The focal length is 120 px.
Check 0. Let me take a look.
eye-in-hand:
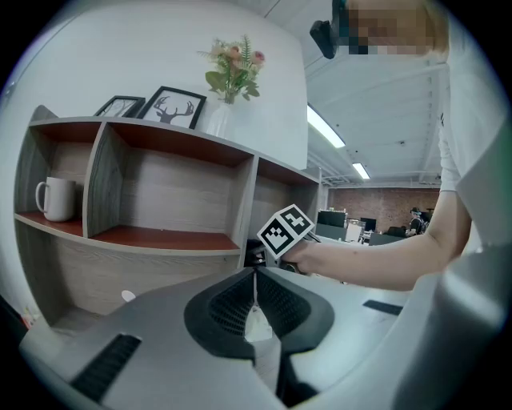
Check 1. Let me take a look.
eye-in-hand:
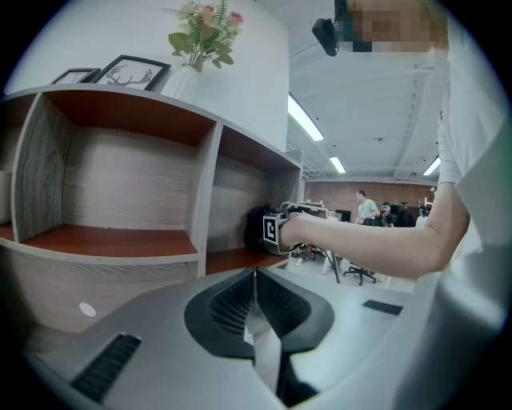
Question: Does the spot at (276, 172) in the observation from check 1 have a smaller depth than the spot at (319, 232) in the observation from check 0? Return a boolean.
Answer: True

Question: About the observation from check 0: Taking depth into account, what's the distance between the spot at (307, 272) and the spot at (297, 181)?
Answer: 0.29 m

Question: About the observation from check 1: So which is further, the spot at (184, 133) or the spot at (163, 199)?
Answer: The spot at (163, 199)

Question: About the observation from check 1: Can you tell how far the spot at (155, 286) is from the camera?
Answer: 0.22 m

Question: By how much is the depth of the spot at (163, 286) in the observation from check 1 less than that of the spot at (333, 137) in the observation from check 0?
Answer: 1.46 m

